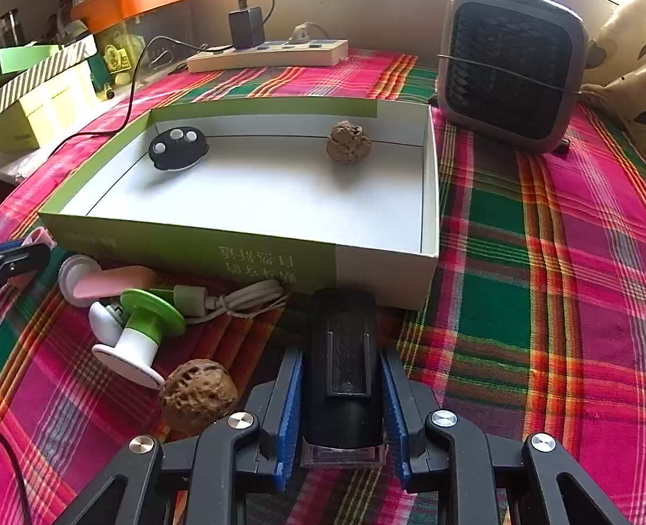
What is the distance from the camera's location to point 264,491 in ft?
0.211

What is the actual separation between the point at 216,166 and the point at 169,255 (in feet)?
0.337

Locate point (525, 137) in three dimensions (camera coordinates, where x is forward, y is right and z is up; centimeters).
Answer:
(21.3, 15.8, 10.0)

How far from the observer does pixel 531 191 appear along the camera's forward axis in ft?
0.637

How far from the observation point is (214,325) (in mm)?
143

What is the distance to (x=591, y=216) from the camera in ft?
0.582

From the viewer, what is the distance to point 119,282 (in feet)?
0.443

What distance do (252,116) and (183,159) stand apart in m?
0.063

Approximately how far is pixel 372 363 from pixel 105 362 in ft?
0.344

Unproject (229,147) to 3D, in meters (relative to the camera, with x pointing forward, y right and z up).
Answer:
(0.244, -0.074, 0.090)

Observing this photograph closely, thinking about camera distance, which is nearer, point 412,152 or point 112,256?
point 112,256

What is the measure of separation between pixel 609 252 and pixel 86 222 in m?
0.314

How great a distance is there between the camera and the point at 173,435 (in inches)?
4.33

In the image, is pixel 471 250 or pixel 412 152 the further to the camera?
pixel 412 152

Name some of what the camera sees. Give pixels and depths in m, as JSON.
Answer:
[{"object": "brown wrinkled walnut", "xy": [198, 395], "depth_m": 0.100}]

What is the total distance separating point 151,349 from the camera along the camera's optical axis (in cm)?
11.6

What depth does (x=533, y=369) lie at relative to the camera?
0.116m

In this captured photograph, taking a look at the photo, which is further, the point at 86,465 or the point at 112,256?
the point at 112,256
